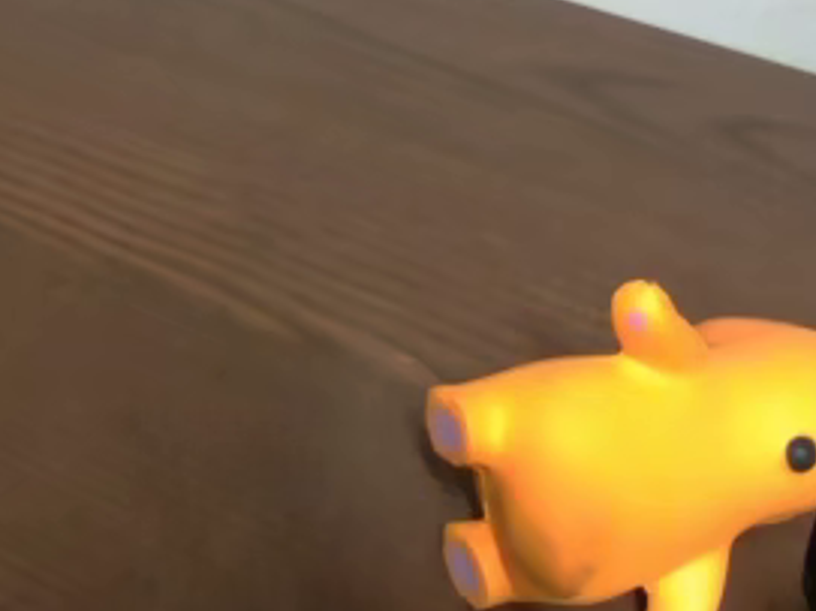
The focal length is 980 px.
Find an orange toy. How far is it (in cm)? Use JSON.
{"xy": [654, 446], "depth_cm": 24.5}
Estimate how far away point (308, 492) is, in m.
0.29
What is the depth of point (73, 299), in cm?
34.1
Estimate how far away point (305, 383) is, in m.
0.33
